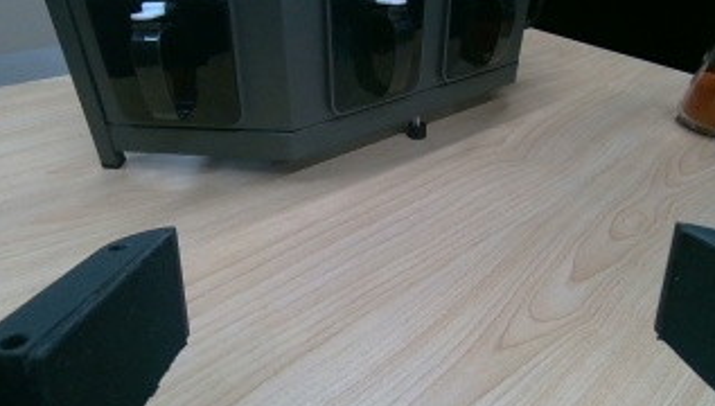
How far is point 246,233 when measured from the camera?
0.344 meters

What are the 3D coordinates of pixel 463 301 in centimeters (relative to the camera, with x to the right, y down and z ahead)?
(6.4, 6.0, 29.5)

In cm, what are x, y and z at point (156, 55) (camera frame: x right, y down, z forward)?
(-12.1, -8.9, 29.9)

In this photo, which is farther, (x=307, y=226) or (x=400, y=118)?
(x=400, y=118)

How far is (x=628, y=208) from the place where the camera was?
39.3 centimetres

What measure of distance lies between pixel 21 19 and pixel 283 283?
1.494 meters

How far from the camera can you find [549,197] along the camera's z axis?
404mm

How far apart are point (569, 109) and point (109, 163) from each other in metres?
0.487

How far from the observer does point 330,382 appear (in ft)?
0.797

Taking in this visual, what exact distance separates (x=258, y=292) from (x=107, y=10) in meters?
0.202

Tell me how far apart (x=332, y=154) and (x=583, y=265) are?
227 millimetres

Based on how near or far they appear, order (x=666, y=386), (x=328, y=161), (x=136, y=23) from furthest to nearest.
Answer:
(x=328, y=161) → (x=136, y=23) → (x=666, y=386)

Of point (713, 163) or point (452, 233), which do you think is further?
point (713, 163)

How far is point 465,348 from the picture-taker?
26.5cm

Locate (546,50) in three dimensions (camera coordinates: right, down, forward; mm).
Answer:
(302, -242, 777)

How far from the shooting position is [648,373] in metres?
0.254

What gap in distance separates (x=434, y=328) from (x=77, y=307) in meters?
0.233

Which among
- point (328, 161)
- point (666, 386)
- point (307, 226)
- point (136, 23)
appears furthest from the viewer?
point (328, 161)

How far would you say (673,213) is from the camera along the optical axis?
0.386m

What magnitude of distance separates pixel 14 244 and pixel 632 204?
1.508ft

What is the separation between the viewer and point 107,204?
0.366m

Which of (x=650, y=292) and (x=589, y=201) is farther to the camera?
(x=589, y=201)

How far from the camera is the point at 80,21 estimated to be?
1.064 ft
